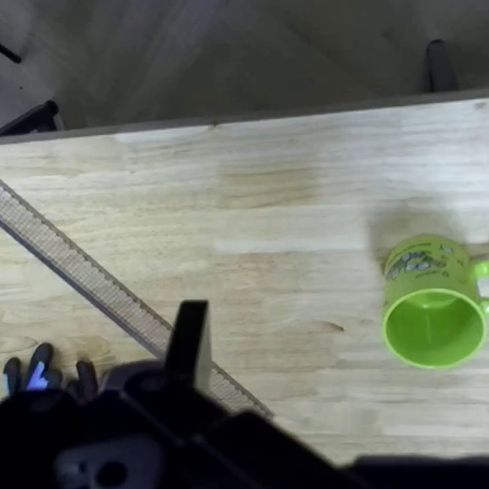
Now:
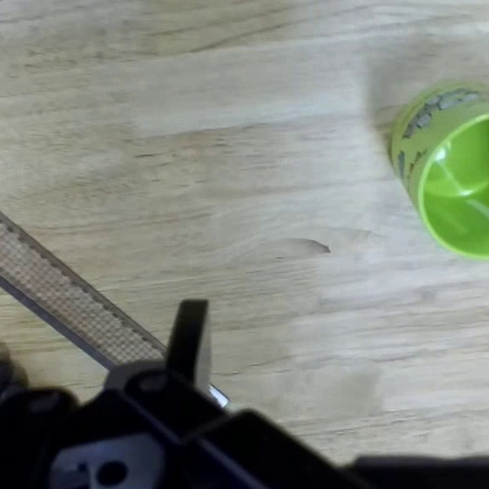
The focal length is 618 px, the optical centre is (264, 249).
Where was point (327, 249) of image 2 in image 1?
[342, 329]
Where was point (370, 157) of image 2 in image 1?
[371, 276]
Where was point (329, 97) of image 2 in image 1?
[341, 239]
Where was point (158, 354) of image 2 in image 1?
[227, 382]
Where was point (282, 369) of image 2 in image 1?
[311, 400]
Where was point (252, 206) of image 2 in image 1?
[290, 299]
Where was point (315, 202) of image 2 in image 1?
[333, 300]
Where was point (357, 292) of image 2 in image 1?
[362, 357]
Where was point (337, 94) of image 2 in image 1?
[347, 237]
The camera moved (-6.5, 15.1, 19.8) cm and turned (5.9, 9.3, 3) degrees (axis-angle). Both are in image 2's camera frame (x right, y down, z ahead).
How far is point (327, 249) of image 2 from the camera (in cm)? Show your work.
In image 1: (342, 329)
Lens distortion: small
With the camera's turn undone = (342, 329) rotated by (-5.9, -9.3, -3) degrees = (248, 392)
Parallax in y = 392 - 249 = 143 px
Pixels from centre = 392 - 249 = 143 px
Depth = (focal length * move down - pixels from centre * move ahead) / parallax = (618 * 15.1 - 143 * 19.8) / 143 = (9331.8 - 2831.4) / 143 = 6500.4 / 143 = 45.5 cm
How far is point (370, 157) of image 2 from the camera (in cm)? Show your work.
In image 1: (371, 276)
Lens distortion: small
With the camera's turn undone = (371, 276) rotated by (-5.9, -9.3, -3) degrees = (273, 336)
Parallax in y = 336 - 157 = 179 px
Pixels from centre = 336 - 249 = 87 px
Depth = (focal length * move down - pixels from centre * move ahead) / parallax = (618 * 15.1 - 87 * 19.8) / 179 = (9331.8 - 1722.6) / 179 = 7609.2 / 179 = 42.5 cm
